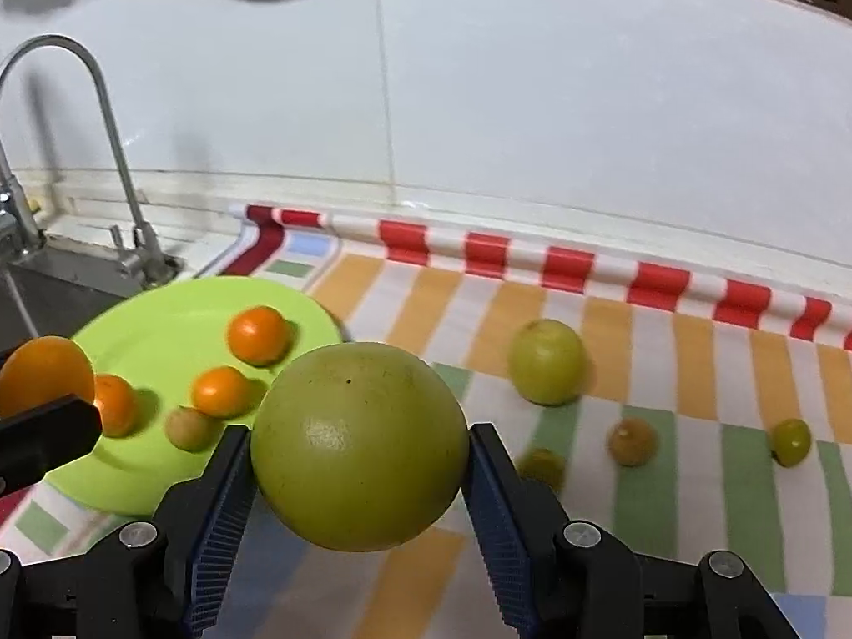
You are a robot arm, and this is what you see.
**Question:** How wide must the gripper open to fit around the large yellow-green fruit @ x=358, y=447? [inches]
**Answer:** around 1.8 in

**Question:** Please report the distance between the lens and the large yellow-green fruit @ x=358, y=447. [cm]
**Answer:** around 9.6 cm

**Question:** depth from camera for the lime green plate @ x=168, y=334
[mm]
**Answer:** around 376 mm

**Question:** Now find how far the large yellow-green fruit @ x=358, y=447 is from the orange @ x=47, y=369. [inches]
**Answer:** around 3.9 in

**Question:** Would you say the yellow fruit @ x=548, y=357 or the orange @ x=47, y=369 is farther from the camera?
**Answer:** the yellow fruit

